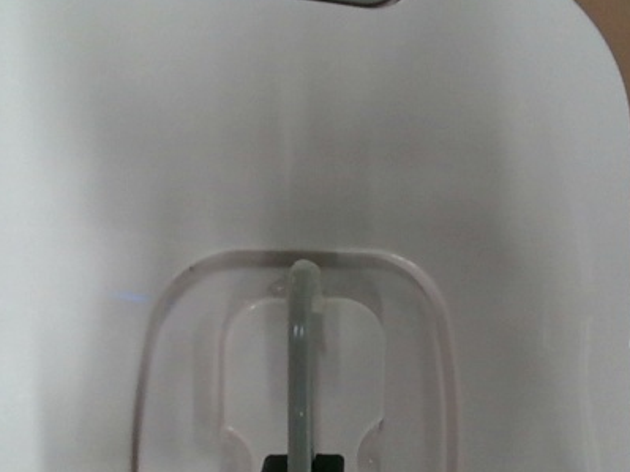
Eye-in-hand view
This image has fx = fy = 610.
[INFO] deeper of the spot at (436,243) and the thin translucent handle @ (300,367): The spot at (436,243).
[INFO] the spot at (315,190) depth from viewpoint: 204 millimetres.
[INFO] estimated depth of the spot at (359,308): 207 millimetres.
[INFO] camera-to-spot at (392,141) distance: 208 millimetres.
